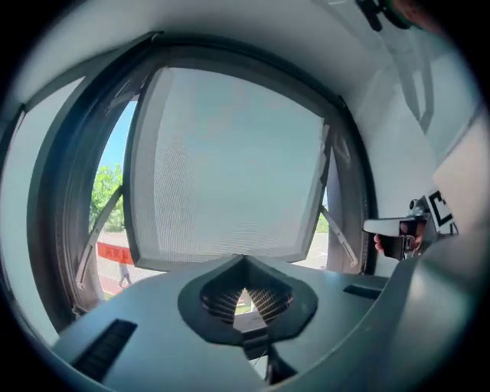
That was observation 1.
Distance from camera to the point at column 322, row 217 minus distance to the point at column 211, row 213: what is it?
10.0 cm
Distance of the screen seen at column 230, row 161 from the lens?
38.8 cm
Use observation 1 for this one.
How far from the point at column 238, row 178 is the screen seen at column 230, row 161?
6.5 cm
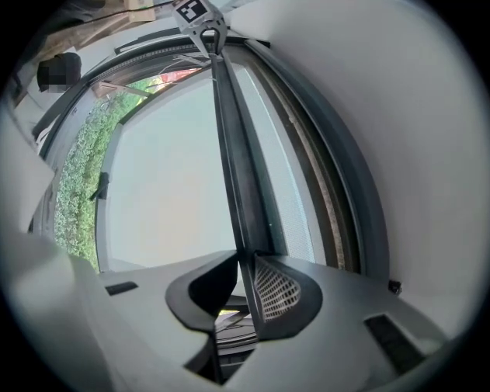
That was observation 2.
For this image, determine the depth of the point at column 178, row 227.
25.2 cm
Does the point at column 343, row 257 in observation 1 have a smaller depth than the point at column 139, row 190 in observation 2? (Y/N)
N
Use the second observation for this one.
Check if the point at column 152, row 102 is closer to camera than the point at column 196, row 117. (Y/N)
N
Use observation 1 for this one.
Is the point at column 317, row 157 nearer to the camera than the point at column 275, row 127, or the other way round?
the point at column 275, row 127
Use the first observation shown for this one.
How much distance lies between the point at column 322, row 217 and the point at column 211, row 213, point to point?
51.0 cm
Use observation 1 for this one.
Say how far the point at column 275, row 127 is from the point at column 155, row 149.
44.6 cm
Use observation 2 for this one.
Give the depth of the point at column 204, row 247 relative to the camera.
23.2 cm
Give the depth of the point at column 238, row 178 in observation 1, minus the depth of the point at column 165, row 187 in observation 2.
12.1 cm
